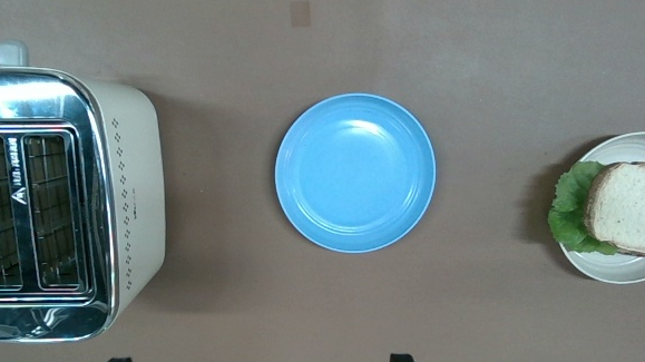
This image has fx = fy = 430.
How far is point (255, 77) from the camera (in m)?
0.532
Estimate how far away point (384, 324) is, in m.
0.595
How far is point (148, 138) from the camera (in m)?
0.484
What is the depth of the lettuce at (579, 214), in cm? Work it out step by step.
Real size ≈ 10.9 cm
Opposite edges: (571, 167), (586, 252)
Apparent size = √((586 - 571)² + (252 - 167)²) = 86 px
Depth = focal length · real size / apparent size = 430 · 10.9 / 86 = 54.5 cm
